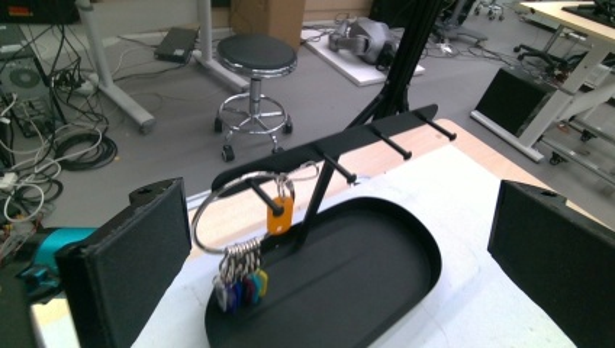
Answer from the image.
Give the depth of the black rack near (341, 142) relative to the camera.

26.6 cm

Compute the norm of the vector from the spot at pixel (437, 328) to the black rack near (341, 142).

24.9 cm

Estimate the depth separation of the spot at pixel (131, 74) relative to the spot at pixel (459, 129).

104.5 cm

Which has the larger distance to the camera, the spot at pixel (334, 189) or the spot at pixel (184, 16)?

The spot at pixel (184, 16)

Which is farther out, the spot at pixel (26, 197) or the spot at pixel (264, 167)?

The spot at pixel (26, 197)

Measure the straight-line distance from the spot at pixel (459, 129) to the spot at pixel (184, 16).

155.3 cm

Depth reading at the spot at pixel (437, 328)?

35.4 cm

